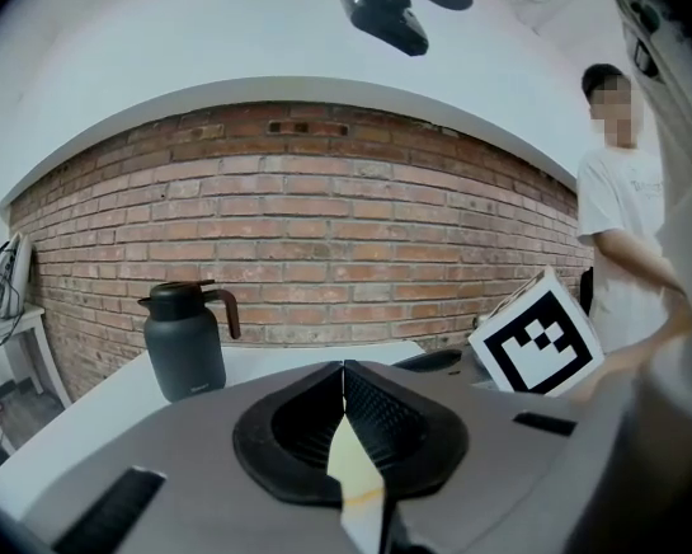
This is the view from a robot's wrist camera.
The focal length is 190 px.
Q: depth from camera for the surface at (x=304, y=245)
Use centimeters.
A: ~50 cm
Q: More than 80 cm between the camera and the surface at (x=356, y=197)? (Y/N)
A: N
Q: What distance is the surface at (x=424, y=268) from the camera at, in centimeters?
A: ~56 cm
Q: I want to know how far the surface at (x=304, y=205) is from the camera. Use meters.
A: ~0.48 m
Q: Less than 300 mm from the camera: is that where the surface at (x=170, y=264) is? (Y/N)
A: N
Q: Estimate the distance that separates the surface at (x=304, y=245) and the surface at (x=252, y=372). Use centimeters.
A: ~34 cm
